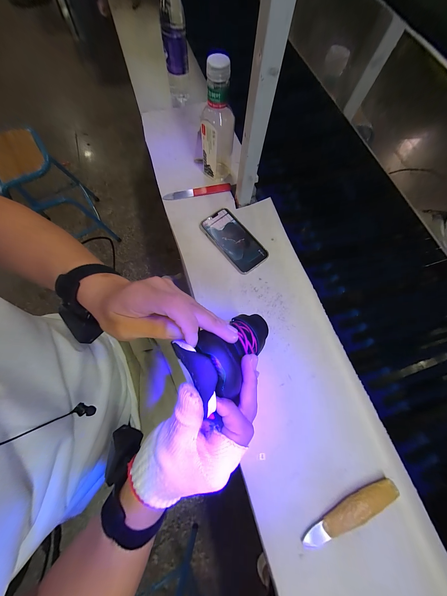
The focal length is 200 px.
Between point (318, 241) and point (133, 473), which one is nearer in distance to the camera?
point (133, 473)

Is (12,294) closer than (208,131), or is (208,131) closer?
(12,294)

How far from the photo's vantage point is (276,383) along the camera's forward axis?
1.235 ft

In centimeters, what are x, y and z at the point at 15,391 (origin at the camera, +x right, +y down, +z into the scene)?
(-20.3, 9.2, 19.7)

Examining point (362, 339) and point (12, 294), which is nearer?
point (12, 294)

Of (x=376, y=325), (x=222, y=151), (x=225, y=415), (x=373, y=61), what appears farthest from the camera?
(x=222, y=151)

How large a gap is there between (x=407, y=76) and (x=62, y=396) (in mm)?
853

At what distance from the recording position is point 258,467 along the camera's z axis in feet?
1.087

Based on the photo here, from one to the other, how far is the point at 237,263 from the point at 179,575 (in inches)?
47.86

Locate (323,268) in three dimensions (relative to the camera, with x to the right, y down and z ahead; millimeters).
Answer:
(265, -78, 535)

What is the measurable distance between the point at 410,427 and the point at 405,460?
0.213ft

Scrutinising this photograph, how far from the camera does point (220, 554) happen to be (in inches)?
32.22

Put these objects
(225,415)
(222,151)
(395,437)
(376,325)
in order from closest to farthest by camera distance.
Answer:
(225,415), (395,437), (376,325), (222,151)

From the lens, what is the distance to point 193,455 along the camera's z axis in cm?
17.5

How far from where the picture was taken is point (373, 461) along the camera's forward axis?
0.339 meters

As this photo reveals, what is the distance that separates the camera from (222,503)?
33.98 inches

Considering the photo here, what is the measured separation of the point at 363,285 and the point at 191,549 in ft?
3.890

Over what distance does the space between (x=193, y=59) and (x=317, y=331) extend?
1007 millimetres

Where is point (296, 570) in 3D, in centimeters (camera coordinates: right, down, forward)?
(10.6, 39.4, 29.1)

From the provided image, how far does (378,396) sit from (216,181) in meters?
0.624

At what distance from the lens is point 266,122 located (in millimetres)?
318

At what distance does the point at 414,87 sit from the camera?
45.5cm

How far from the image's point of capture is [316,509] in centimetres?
31.2
